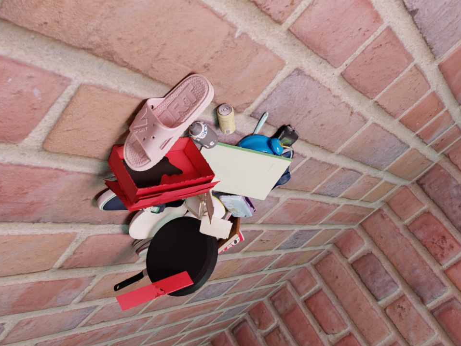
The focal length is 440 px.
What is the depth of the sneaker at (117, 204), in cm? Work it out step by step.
Opposite edges: (96, 199), (182, 204)
Physical size across the view ≈ 21.7 cm
Size in pixels = √((182 − 96)² + (204 − 199)²) = 86 px
Depth = focal length × physical size ÷ size in pixels = 440 × 21.7 ÷ 86 = 111.0 cm
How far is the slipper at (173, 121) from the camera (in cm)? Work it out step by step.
Opposite edges: (203, 75), (126, 164)
Physical size across the view ≈ 23.4 cm
Size in pixels = √((203 − 126)² + (164 − 75)²) = 118 px
Depth = focal length × physical size ÷ size in pixels = 440 × 23.4 ÷ 118 = 87.3 cm
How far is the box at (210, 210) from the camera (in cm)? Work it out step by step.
Opposite edges: (197, 195), (224, 239)
Physical size across the view ≈ 13.4 cm
Size in pixels = √((224 − 197)² + (239 − 195)²) = 52 px
Depth = focal length × physical size ÷ size in pixels = 440 × 13.4 ÷ 52 = 113.4 cm
